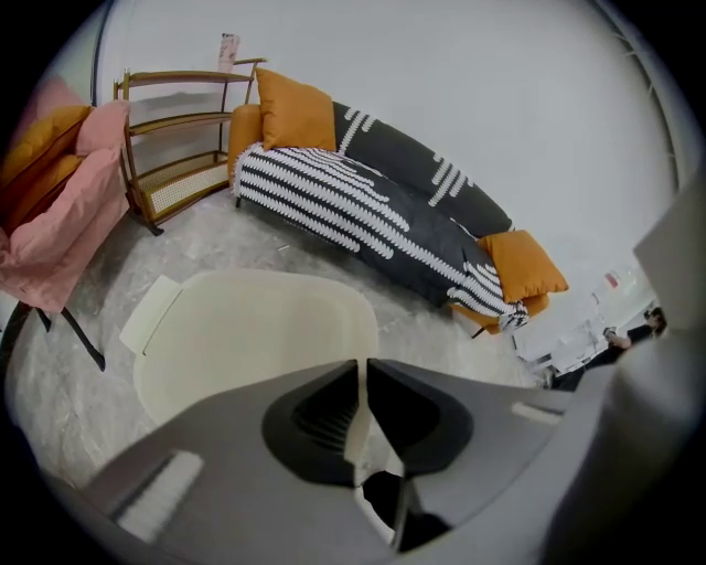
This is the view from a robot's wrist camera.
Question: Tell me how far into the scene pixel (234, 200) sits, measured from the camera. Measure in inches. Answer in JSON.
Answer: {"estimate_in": 31}

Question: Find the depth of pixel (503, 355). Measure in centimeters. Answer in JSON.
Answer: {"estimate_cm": 108}

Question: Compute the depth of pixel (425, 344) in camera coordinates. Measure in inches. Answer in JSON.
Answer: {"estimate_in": 31}

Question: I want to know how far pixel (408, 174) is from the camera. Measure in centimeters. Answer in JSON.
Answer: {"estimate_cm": 87}

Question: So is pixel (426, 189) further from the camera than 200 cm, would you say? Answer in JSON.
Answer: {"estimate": false}

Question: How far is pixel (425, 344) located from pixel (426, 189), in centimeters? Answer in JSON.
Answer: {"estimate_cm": 90}

